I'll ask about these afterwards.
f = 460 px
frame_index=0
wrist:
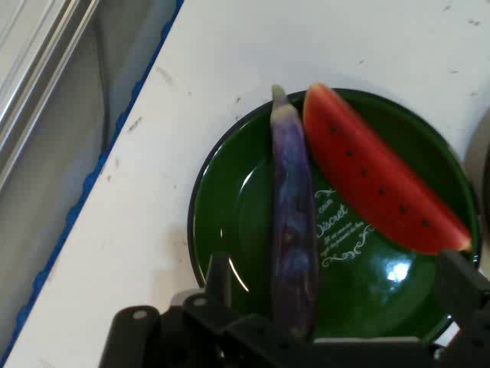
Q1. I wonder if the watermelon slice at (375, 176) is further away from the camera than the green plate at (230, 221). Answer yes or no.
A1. No.

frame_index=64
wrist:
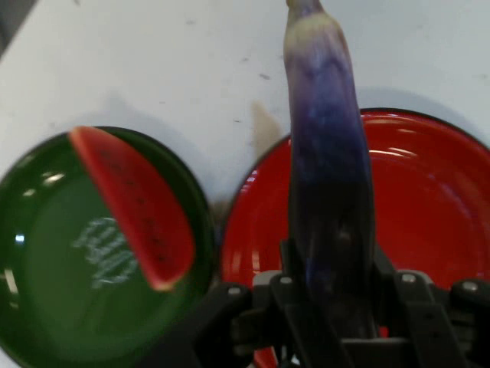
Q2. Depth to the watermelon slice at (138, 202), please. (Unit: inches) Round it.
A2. 15 in.

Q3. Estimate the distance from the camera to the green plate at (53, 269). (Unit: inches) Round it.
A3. 17 in.

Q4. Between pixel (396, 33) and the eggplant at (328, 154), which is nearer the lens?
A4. The eggplant at (328, 154).

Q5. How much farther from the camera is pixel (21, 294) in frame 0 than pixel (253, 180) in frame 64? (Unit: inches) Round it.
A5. 6 in.

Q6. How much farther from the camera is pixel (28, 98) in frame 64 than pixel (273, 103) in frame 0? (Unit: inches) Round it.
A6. 3 in.

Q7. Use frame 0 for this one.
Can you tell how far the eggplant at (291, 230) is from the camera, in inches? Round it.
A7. 14 in.

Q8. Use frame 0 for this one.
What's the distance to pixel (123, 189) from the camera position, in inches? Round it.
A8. 17 in.

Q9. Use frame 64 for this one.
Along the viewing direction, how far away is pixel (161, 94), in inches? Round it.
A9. 18 in.

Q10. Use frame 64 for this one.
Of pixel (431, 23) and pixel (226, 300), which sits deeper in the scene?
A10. Pixel (431, 23).

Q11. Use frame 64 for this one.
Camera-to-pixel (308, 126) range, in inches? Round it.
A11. 7 in.

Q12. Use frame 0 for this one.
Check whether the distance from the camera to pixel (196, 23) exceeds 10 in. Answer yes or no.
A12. Yes.

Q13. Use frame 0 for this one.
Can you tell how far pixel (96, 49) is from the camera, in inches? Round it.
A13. 20 in.

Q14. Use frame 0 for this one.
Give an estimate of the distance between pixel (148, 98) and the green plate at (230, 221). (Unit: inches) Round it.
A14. 6 in.

